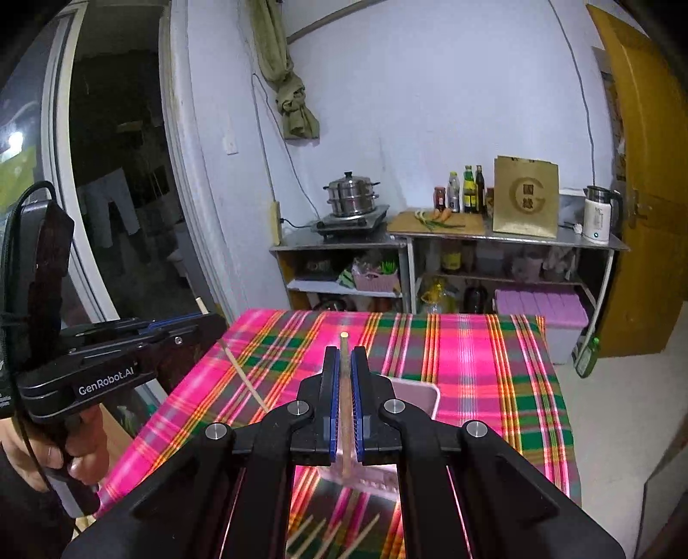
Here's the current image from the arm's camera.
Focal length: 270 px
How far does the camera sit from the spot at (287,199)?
146.5 centimeters

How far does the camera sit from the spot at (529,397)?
33.2 centimeters

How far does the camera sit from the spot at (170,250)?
263.6 centimeters

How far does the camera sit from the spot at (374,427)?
7.3 centimeters

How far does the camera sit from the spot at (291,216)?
152.1 centimeters

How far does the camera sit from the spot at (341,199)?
128.3 centimeters

